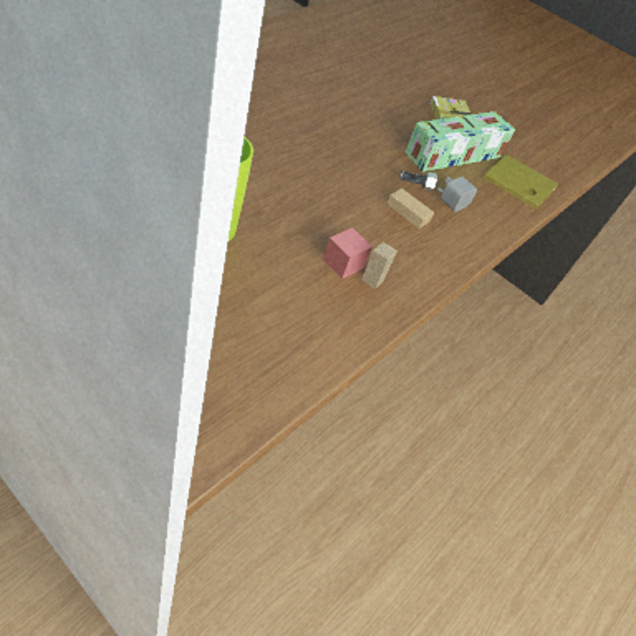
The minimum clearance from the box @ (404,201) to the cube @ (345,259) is 13.2 centimetres.
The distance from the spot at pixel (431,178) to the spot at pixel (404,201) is 7.9 centimetres.
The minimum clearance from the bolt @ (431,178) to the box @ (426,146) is 2.5 centimetres.
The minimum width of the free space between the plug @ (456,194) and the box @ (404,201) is 5.0 centimetres.
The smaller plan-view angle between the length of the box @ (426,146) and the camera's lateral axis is 28 degrees.
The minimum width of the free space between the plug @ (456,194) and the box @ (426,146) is 5.0 centimetres.
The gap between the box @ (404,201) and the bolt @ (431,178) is 3.4 centimetres.
